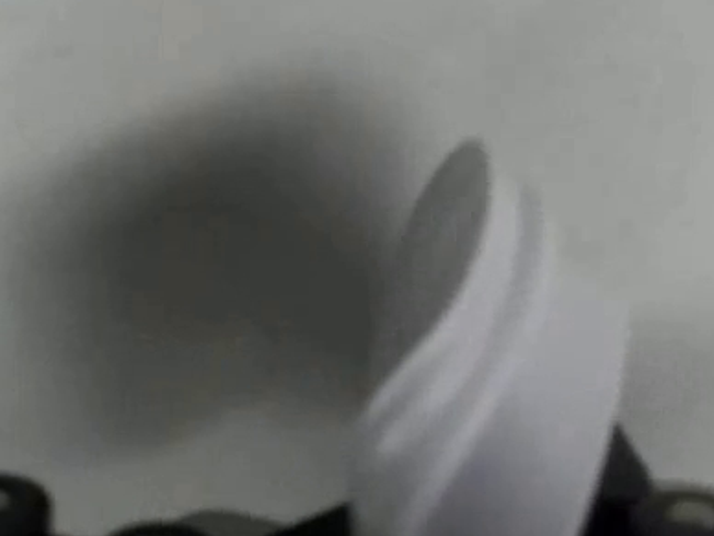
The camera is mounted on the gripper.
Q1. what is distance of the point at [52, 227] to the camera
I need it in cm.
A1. 15.7 cm.

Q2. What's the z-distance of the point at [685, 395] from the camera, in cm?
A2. 17.7 cm.

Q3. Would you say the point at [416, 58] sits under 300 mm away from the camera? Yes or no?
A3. Yes.

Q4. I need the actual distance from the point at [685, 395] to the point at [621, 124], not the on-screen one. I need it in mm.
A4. 39 mm.

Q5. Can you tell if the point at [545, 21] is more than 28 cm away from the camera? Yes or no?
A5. No.

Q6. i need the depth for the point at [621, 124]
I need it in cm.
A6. 16.1 cm.

